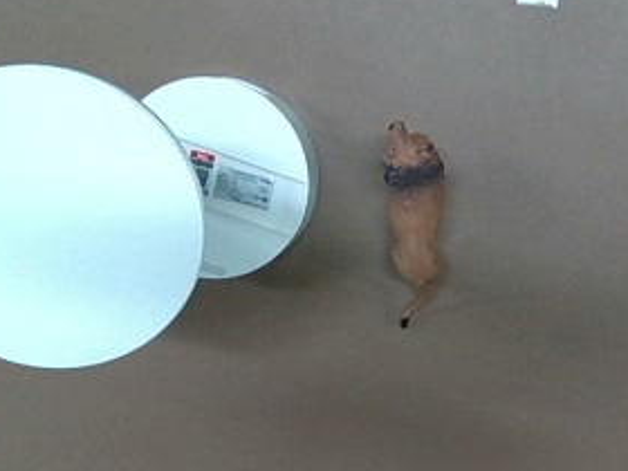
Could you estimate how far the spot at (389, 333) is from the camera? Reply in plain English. 0.551 m, roughly.
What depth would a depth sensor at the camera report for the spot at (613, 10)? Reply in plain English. Its depth is about 0.500 m.
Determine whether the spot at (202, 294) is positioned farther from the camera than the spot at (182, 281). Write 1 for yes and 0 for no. 1
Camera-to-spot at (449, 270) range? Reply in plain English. Somewhere near 0.539 m.
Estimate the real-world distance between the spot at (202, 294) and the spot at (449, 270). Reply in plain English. I'd say 0.158 m.
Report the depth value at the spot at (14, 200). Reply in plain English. Around 0.339 m.
